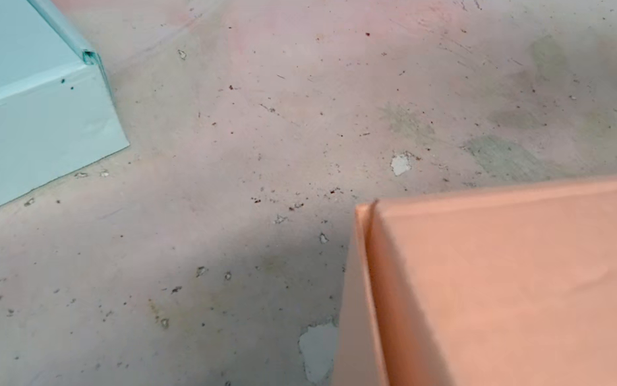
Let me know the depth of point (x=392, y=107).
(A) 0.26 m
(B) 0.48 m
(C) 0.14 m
(A) 0.26 m
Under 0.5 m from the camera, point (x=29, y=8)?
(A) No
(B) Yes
(B) Yes
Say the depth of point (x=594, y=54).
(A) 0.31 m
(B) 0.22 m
(A) 0.31 m
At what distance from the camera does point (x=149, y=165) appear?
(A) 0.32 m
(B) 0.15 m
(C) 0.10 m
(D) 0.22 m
(D) 0.22 m
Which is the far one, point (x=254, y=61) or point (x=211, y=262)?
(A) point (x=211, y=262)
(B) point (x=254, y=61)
(B) point (x=254, y=61)
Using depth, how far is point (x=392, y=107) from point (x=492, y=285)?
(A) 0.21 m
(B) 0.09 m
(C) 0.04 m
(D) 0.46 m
(A) 0.21 m
